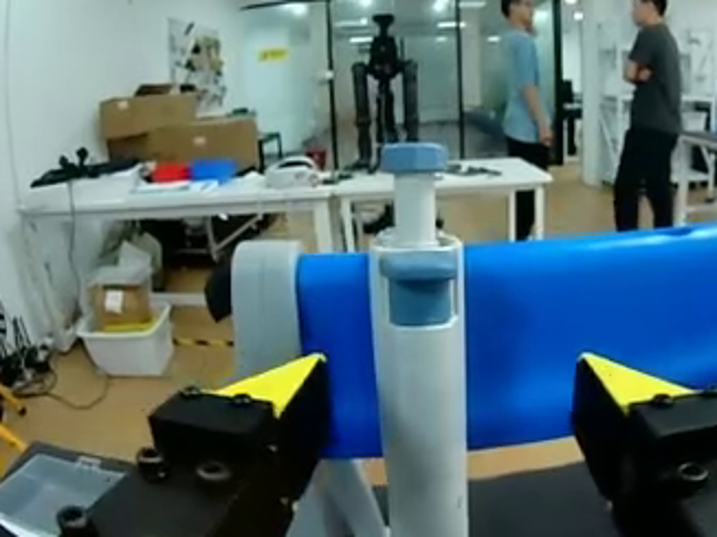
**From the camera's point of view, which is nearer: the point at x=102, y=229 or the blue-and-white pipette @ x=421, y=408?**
The blue-and-white pipette @ x=421, y=408

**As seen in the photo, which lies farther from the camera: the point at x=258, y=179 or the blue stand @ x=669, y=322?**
The point at x=258, y=179

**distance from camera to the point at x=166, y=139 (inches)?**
110.7 in

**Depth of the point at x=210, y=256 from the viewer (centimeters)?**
316.4 cm

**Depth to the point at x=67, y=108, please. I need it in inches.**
94.1 in

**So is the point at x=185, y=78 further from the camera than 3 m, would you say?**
Yes

